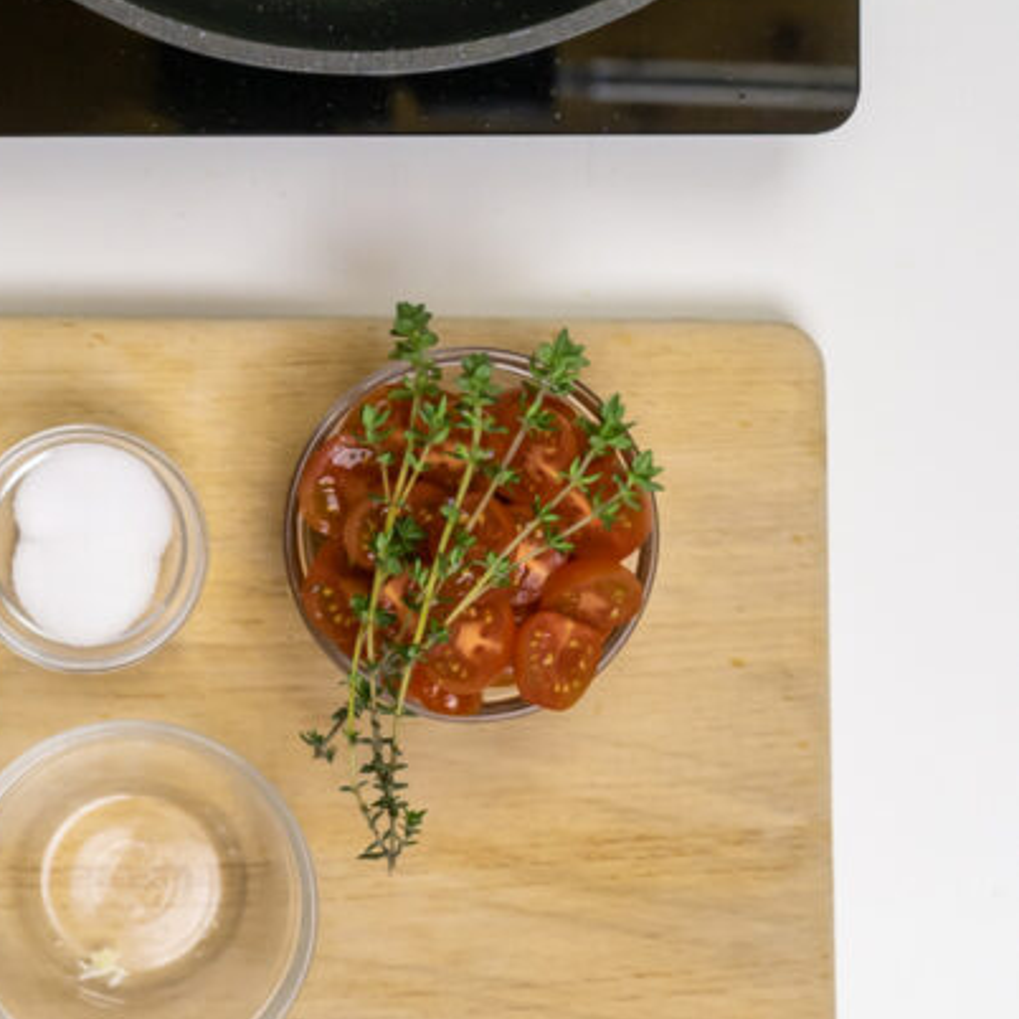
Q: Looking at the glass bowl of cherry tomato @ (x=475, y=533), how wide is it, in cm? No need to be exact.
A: 8
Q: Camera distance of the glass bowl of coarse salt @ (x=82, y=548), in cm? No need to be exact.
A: 75
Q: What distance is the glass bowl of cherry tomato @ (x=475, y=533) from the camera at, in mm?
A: 715
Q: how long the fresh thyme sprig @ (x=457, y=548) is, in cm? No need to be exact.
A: 13
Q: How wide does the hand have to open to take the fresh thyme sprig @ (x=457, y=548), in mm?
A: 44
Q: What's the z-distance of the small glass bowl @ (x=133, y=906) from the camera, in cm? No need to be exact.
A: 77
